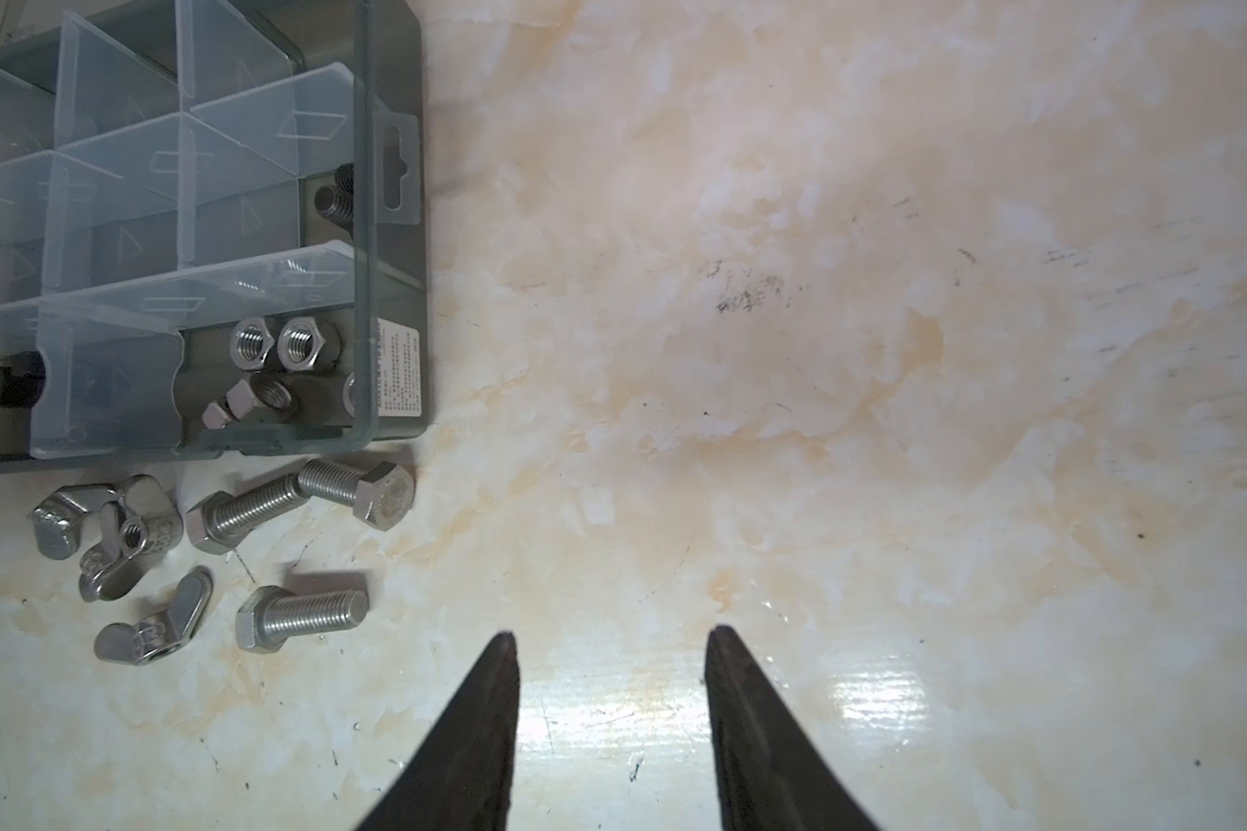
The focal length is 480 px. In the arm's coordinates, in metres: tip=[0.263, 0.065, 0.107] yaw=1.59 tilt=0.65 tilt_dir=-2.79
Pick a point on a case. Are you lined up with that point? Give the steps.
Case: at (389, 271)
Where the gripper would land, going straight down: (680, 568)
Offset right in the picture: about -0.109 m
Offset up in the picture: about 0.107 m
Picture right, in the arm's axes = (cos(yaw), sin(yaw)) = (cos(1.59), sin(1.59)) = (-0.019, 1.000)
Picture up, in the arm's axes = (-sin(yaw), cos(yaw)) = (-1.000, -0.019)
Move = offset right * picture right + offset up * picture up = -0.109 * (-0.019, 1.000) + 0.107 * (-1.000, -0.019) = (-0.105, -0.111) m
Goal = tip + move = (0.263, 0.065) + (-0.105, -0.111) = (0.158, -0.046) m
Distance to move = sqrt((-0.105)^2 + (-0.111)^2) = 0.153 m
Lined up (within 0.02 m)? 0.153 >= 0.02, so no
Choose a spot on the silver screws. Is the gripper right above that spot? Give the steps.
Silver screws: at (299, 614)
Where the gripper would land, going straight down: (680, 568)
Offset right in the picture: about -0.164 m
Offset up in the picture: about -0.024 m
Picture right, in the arm's axes = (cos(yaw), sin(yaw)) = (cos(1.59), sin(1.59)) = (-0.019, 1.000)
Picture up, in the arm's axes = (-sin(yaw), cos(yaw)) = (-1.000, -0.019)
Move = offset right * picture right + offset up * picture up = -0.164 * (-0.019, 1.000) + (-0.024) * (-1.000, -0.019) = (0.027, -0.164) m
Goal = tip + move = (0.263, 0.065) + (0.027, -0.164) = (0.290, -0.099) m
Distance to move = sqrt(0.027^2 + (-0.164)^2) = 0.166 m
Lined up (within 0.02 m)? 0.166 >= 0.02, so no
